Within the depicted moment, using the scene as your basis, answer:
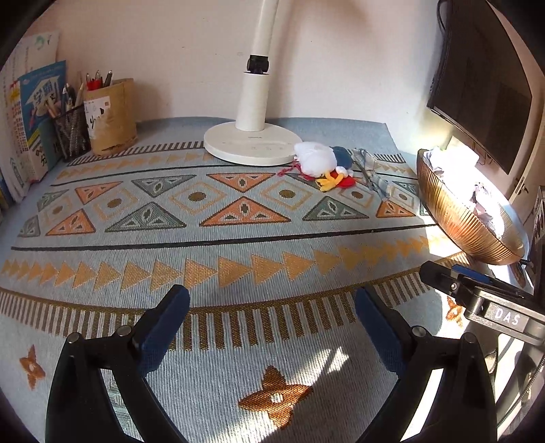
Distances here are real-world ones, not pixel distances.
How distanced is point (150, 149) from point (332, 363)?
13.78 inches

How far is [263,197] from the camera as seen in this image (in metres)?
0.223

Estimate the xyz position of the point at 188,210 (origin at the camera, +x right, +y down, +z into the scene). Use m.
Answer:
(-0.080, -0.017, 0.193)

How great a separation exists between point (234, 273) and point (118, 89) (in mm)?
312

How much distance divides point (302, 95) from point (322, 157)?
204 millimetres

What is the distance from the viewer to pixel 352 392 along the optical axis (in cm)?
9.7

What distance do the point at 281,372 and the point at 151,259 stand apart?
0.416 feet

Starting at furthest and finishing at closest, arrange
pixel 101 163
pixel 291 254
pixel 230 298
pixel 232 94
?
pixel 232 94, pixel 101 163, pixel 291 254, pixel 230 298

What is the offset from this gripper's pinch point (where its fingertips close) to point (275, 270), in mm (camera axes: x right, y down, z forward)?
(4, -1, 29)

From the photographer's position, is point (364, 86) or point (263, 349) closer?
point (263, 349)

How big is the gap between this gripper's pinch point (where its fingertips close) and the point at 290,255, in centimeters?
4.7

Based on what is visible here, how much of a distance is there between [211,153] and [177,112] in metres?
0.165

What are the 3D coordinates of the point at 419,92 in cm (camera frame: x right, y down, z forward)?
(38.5, -34.9, 35.0)

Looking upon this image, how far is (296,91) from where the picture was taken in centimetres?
34.5

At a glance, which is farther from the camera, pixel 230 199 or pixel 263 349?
pixel 230 199

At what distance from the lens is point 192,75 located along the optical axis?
11.24 inches

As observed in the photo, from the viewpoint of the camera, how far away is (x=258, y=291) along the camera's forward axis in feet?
0.475

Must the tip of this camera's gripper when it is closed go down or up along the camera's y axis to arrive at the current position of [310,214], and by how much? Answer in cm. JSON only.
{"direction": "up", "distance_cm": 4.9}

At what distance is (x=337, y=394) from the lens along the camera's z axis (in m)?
0.096

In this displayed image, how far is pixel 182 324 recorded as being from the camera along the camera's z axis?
0.117 m

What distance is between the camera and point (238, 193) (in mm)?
221

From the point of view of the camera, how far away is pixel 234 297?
13.9cm

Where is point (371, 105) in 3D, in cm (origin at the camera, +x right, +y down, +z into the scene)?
(23.1, -28.0, 38.0)

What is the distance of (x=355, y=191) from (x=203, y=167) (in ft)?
0.664

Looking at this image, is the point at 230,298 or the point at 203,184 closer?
the point at 230,298

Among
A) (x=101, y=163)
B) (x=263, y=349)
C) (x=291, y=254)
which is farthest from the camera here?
(x=101, y=163)

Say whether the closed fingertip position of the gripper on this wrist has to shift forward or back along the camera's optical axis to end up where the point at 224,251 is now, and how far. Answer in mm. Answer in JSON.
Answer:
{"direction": "forward", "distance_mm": 35}
